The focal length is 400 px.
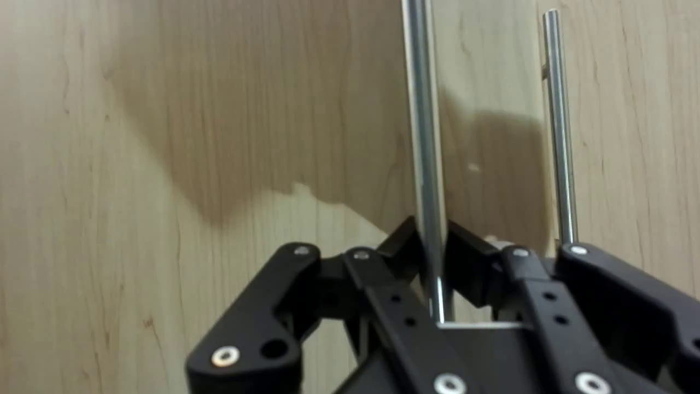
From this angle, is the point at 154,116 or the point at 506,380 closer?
the point at 506,380

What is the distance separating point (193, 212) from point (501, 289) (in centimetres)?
23.4

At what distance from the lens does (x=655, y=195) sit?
11.80 inches

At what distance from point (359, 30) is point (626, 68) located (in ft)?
0.657

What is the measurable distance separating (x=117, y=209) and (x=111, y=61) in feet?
0.357

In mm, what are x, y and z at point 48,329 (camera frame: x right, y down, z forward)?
(-220, 95, 291)

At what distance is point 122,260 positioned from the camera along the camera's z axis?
0.959ft

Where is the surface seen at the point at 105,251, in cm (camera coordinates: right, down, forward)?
(-18.0, 3.9, 29.2)

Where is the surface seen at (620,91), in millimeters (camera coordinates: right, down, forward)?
(198, -79, 297)

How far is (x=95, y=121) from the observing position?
0.294 metres

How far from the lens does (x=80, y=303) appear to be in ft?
0.957

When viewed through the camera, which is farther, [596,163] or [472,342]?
[596,163]

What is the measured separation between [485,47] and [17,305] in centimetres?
38.7

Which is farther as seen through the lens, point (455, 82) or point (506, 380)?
point (455, 82)

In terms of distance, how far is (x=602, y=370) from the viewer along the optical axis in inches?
2.91

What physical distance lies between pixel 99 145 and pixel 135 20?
95 millimetres

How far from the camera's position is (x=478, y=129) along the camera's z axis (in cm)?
29.1

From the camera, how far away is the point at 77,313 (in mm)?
292

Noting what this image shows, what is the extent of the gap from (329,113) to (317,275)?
0.190 metres

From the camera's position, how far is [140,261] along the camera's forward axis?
292mm

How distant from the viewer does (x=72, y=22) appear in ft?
0.965
